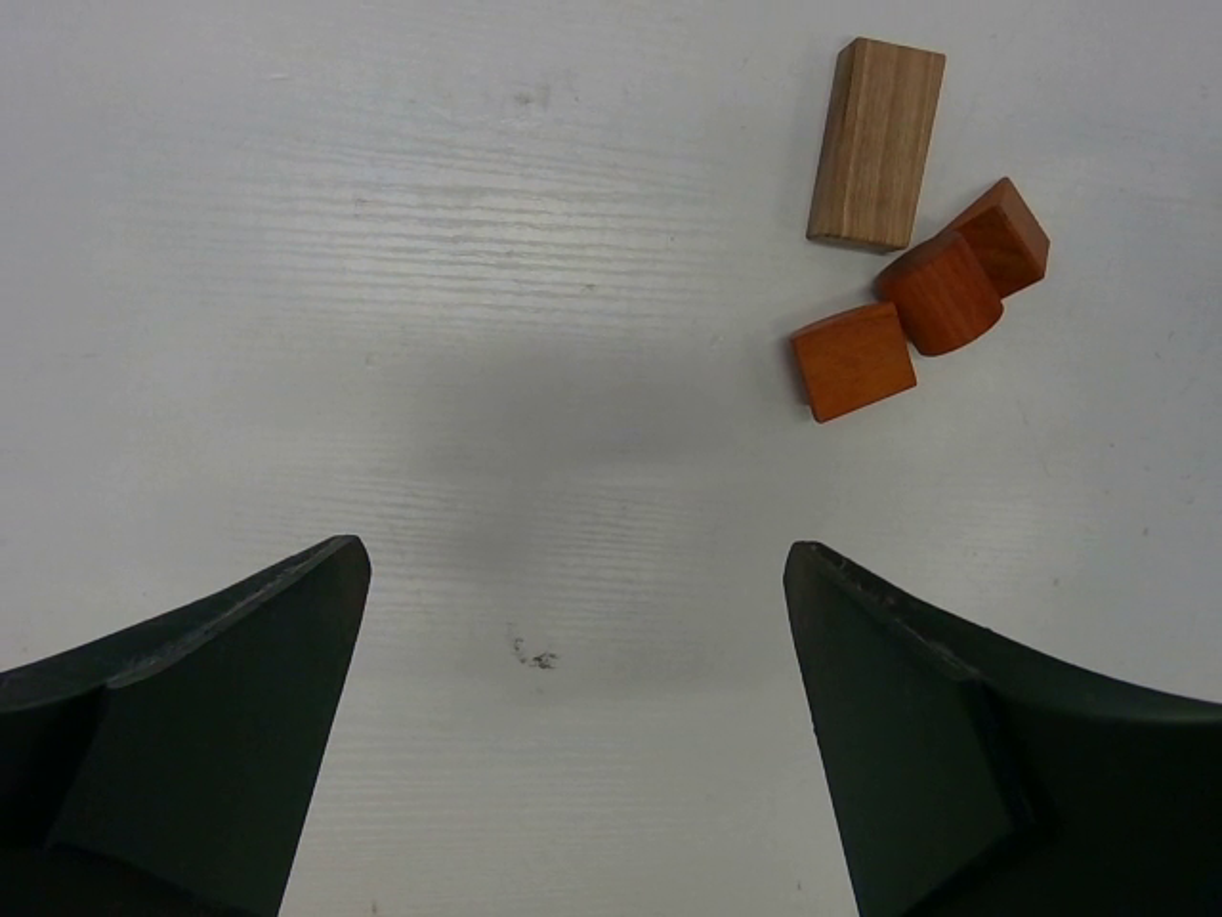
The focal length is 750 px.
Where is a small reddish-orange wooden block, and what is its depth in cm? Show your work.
Position in the image: (854, 362)
Edge pixels: (804, 376), (906, 343)
Size in pixels = sqrt((906 - 804)^2 + (376 - 343)^2) = 107 px
Physical size: about 3.5 cm
Distance = focal length * physical size / size in pixels = 750 * 3.5 / 107 = 24.5 cm
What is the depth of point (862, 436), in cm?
26.2
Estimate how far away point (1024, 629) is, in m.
0.28
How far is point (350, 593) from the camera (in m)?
0.14
